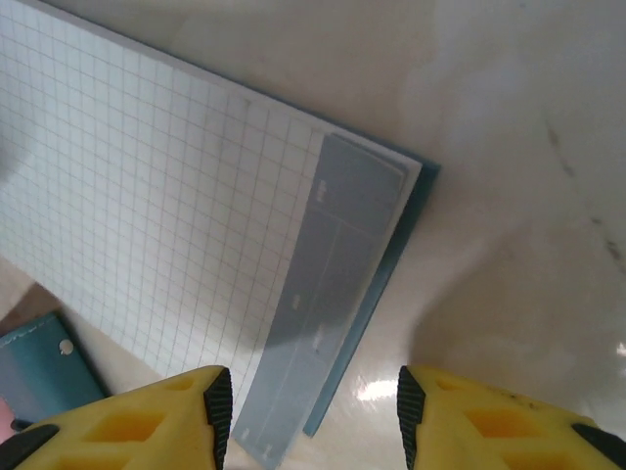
Query: Let me know the depth of pixel (252, 61).
(1) 2.5 cm
(2) 4.7 cm
(3) 8.9 cm
(4) 17.0 cm
Result: 3
Query: Tell which is farther away: pixel (331, 454) or pixel (66, 386).
(1) pixel (331, 454)
(2) pixel (66, 386)
Result: 2
Query: From the camera, how far is pixel (381, 108)?
(1) 8.1 cm
(2) 68.1 cm
(3) 33.4 cm
(4) 16.4 cm
Result: 1
Query: Is pixel (475, 267) more remote from the camera than pixel (93, 395)?
(1) No
(2) Yes
Result: 1
